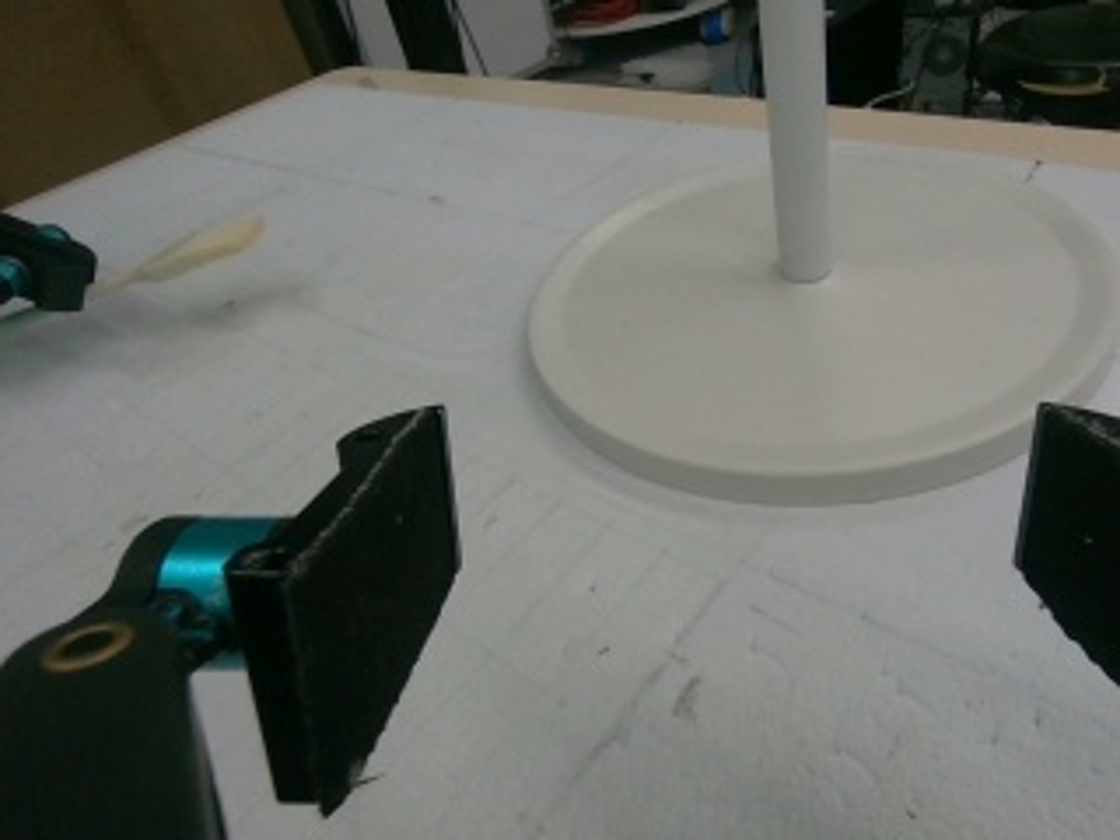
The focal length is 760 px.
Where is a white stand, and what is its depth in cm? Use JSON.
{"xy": [841, 390], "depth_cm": 22.4}
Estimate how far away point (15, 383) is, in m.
0.340
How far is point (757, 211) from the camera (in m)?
0.317
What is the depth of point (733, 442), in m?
0.216
